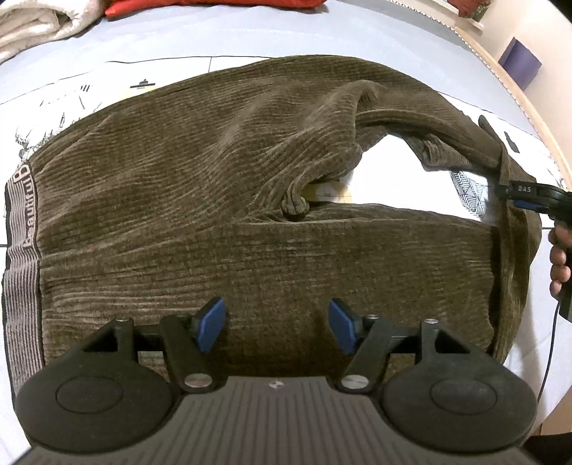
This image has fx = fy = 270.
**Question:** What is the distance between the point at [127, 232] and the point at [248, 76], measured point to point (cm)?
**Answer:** ~27.4 centimeters

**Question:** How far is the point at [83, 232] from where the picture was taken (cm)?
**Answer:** The point at [83, 232] sits about 19.2 centimeters away.

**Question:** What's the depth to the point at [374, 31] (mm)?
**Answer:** I'd estimate 506 millimeters.

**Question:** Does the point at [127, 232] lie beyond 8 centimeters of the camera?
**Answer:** yep

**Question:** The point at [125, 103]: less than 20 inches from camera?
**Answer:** yep

